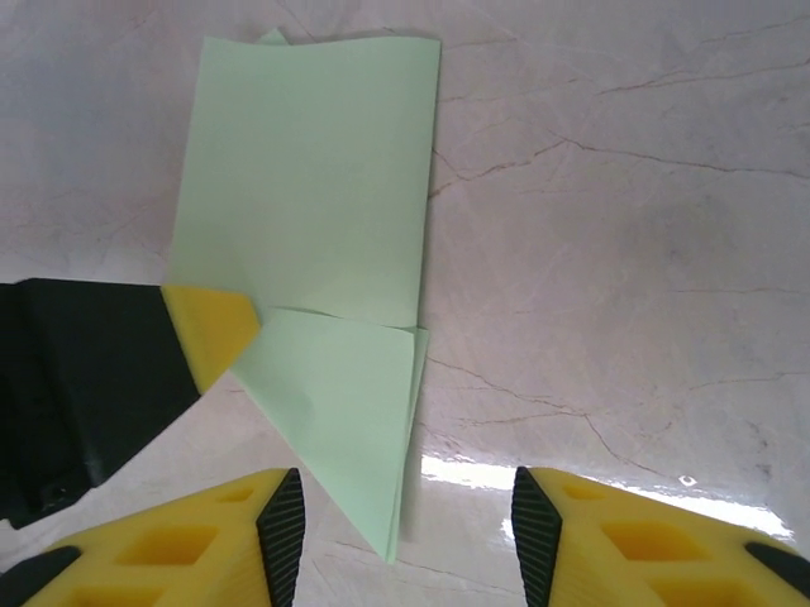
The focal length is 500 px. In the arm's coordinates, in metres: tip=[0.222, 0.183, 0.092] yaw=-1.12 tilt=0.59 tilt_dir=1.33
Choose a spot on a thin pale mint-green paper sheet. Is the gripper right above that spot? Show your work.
Thin pale mint-green paper sheet: at (333, 380)
Where the gripper would land: (521, 386)
Offset right in the image ≈ -0.076 m
Offset up in the image ≈ -0.005 m
Image right, in the arm's axes = (cos(yaw), sin(yaw)) = (cos(-1.12), sin(-1.12)) = (0.436, -0.900)
Image up, in the arm's axes = (-sin(yaw), cos(yaw)) = (0.900, 0.436)
Move = offset right × image right + offset up × image up = -0.076 × (0.436, -0.900) + (-0.005) × (0.900, 0.436) = (-0.038, 0.066) m
Goal = tip + move = (0.222, 0.183) + (-0.038, 0.066) = (0.184, 0.249) m
Distance to move = √((-0.038)² + 0.066²) = 0.076 m
Lined up (within 0.02 m)? 0.076 ≥ 0.02, so no
